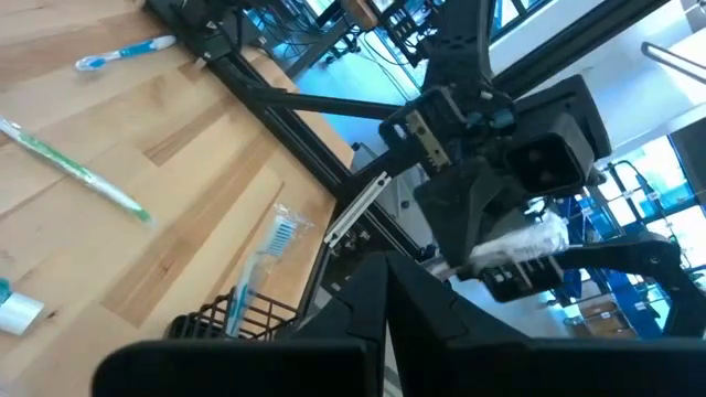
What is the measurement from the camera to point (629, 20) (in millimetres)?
420

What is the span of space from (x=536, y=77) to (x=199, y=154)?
1.482 feet

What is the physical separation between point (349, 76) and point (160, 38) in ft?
9.958

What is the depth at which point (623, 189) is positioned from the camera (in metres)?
4.188

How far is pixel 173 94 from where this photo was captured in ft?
1.531

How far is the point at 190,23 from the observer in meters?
0.513

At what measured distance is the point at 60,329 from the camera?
0.264 meters

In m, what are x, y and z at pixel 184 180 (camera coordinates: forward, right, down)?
(0.415, -0.199, -0.025)

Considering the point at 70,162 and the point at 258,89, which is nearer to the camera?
the point at 70,162

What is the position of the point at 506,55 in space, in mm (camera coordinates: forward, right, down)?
(4104, 1752, -1694)

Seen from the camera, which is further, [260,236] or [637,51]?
[637,51]

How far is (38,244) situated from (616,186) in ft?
16.994

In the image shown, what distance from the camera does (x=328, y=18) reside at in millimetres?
2918

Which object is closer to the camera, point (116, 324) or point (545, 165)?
point (545, 165)

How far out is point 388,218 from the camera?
71.4 centimetres

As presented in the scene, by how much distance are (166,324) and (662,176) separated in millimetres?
5233

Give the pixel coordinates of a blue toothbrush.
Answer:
(280, 236)

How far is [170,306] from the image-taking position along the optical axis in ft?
1.093
